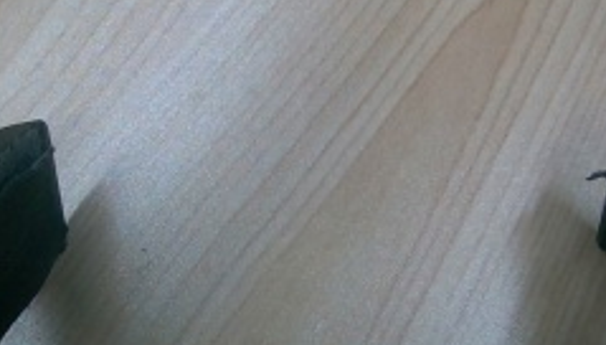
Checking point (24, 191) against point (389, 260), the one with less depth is point (24, 191).
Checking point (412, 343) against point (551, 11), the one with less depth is point (412, 343).
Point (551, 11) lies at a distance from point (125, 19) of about 90 mm.
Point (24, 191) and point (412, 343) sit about 66 mm from each other.
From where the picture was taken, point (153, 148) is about 103 mm away.
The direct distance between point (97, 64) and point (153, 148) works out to 22 mm.
